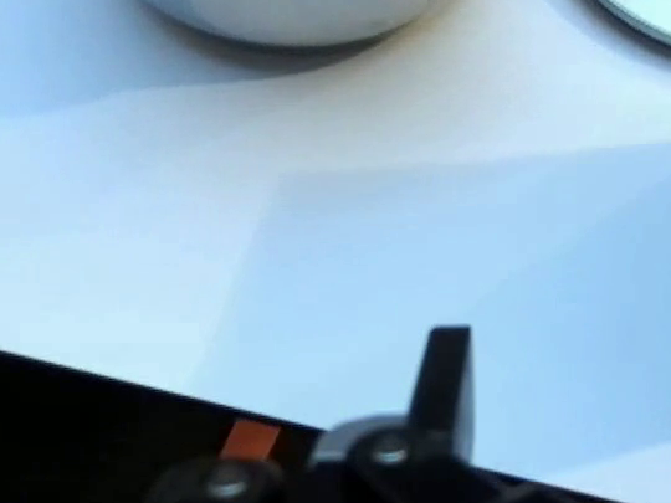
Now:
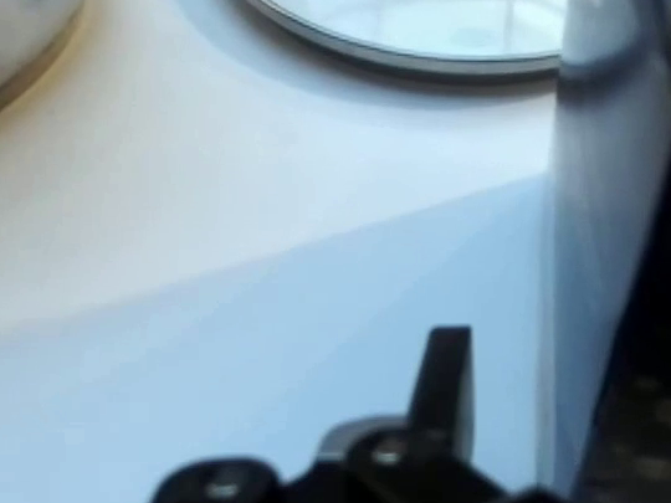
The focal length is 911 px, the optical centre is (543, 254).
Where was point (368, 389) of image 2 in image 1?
[619, 247]
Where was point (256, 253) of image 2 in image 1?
[562, 150]
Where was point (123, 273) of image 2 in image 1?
[485, 145]
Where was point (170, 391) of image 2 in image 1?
[510, 222]
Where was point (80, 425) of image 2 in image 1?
[462, 230]
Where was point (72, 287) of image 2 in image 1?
[457, 147]
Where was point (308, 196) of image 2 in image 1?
[595, 119]
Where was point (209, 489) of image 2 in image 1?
on the gripper
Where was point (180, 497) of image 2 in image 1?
on the gripper
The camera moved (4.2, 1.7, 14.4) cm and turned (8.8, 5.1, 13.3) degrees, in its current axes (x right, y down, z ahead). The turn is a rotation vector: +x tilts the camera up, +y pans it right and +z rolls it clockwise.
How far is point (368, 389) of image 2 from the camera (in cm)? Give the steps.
Match in image 1: (619, 247)
Lens distortion: small
Corrected for the turn = (619, 247) rotated by (-8.8, -5.1, -13.3) degrees = (551, 378)
Disparity in x = 551 - 368 = 183 px
Pixels from centre = 551 - 543 = 8 px
Depth = (focal length * move right - pixels from centre * move ahead) / disparity = (911 * 4.2 - 8 * 14.4) / 183 = (3826.2 - 115.2) / 183 = 3711 / 183 = 20.3 cm
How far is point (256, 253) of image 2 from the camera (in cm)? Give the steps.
Match in image 1: (562, 150)
Lens distortion: small
Corrected for the turn = (562, 150) rotated by (-8.8, -5.1, -13.3) degrees = (473, 297)
Disparity in x = 473 - 256 = 217 px
Pixels from centre = 473 - 543 = -70 px
Depth = (focal length * move right - pixels from centre * move ahead) / disparity = (911 * 4.2 - (-70) * 14.4) / 217 = (3826.2 - (-1008)) / 217 = 4834.2 / 217 = 22.3 cm
